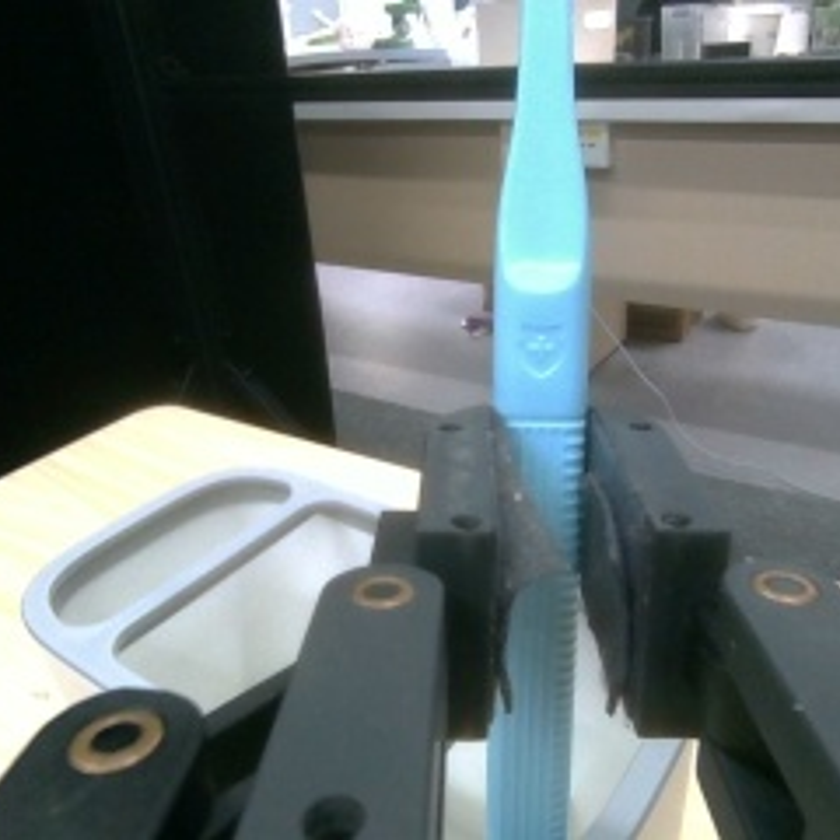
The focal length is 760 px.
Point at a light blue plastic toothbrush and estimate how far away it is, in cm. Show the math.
Position in the image: (544, 292)
Edges: (501, 419), (581, 420)
Size in the image = sqrt((581 - 501)^2 + (420 - 419)^2) = 80 px
True size: about 1.0 cm
Distance = focal length * true size / size in the image = 760 * 1.0 / 80 = 9.5 cm
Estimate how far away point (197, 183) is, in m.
1.270
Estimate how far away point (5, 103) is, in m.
1.053
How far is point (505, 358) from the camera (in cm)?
9.7
